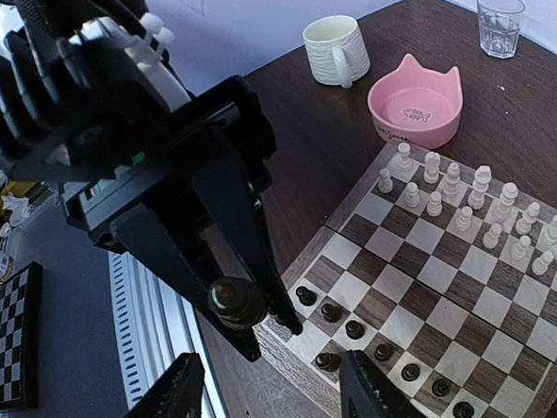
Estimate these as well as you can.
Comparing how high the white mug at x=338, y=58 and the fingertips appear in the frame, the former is higher.
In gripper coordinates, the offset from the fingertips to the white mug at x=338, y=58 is 100 mm to the right, 100 mm up and 405 mm forward.
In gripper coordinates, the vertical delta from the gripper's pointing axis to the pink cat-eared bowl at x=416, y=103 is 46 mm up.
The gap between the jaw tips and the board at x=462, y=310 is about 222 mm.
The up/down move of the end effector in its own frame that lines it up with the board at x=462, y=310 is 95 mm down.
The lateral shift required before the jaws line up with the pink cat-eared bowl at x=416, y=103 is 205 mm to the right.
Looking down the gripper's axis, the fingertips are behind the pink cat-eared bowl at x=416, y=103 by 357 mm.
